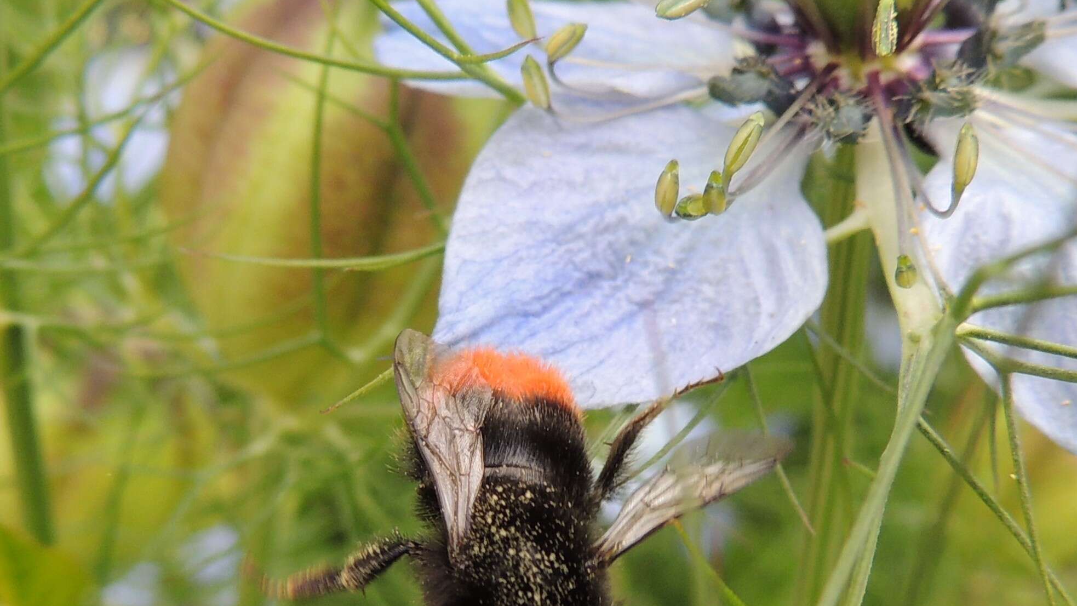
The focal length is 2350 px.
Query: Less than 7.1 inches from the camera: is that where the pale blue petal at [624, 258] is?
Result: yes
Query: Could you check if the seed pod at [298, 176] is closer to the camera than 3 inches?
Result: no
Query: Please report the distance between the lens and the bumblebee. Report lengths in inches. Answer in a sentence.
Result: In camera coordinates, the bumblebee has a depth of 3.8 inches.
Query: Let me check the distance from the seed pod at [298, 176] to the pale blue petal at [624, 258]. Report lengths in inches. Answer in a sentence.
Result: The estimated distance from the pale blue petal at [624, 258] to the seed pod at [298, 176] is 0.9 inches.
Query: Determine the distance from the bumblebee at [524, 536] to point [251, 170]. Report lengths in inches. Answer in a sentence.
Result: The distance separating the bumblebee at [524, 536] and point [251, 170] is roughly 1.0 inches.
